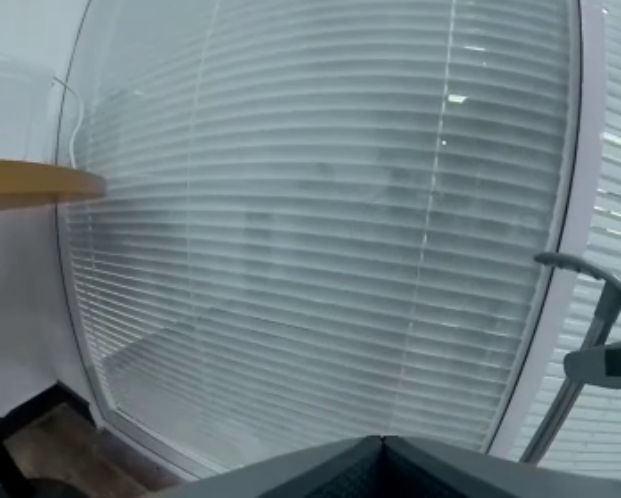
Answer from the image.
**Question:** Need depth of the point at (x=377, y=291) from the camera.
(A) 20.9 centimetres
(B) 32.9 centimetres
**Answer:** B

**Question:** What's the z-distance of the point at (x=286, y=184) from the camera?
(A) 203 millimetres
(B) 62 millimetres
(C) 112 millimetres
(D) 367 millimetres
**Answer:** D

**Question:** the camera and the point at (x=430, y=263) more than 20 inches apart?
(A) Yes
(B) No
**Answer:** B

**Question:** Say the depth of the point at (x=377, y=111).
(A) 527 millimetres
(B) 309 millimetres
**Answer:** B

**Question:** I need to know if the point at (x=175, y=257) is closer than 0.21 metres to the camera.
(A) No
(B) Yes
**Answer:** A

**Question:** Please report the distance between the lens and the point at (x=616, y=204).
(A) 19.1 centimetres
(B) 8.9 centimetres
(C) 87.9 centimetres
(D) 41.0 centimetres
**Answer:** A

